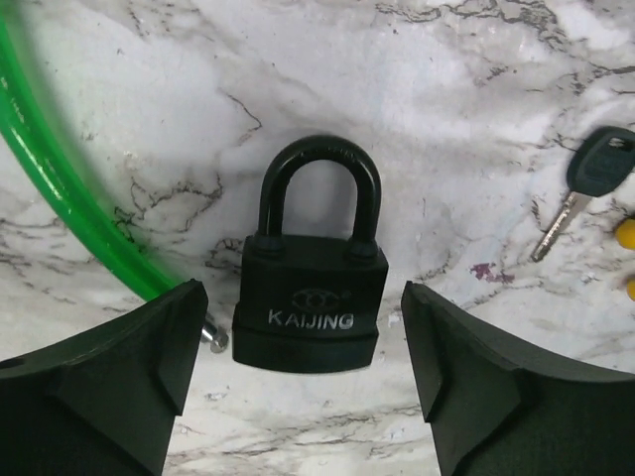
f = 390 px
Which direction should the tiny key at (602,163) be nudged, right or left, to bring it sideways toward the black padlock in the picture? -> left
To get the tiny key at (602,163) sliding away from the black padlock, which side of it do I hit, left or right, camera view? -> left
